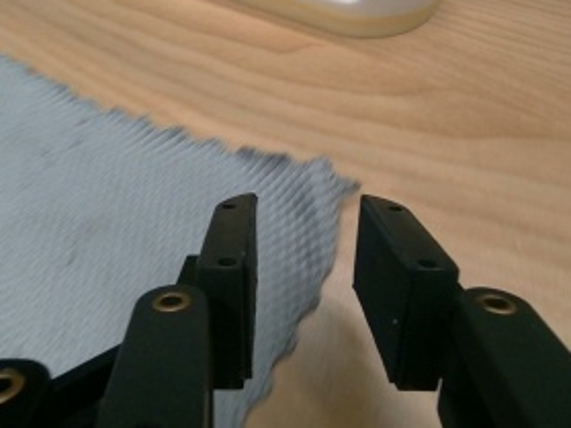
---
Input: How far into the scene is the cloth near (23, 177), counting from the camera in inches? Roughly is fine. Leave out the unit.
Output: 6
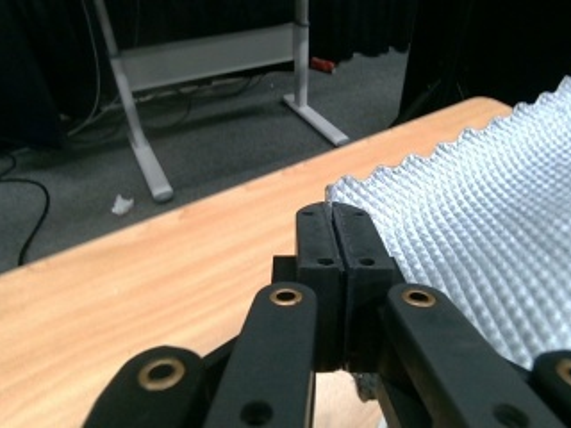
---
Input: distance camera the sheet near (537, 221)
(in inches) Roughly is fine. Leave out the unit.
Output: 5
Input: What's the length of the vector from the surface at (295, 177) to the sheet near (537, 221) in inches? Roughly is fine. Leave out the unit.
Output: 12
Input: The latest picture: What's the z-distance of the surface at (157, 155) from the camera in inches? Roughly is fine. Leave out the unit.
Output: 61
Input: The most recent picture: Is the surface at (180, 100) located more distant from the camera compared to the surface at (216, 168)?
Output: yes
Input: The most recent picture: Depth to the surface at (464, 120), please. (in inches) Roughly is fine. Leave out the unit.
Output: 20
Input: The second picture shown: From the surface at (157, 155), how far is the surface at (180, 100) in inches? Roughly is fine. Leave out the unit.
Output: 18
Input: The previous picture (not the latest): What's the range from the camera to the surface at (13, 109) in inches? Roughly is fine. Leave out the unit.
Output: 7
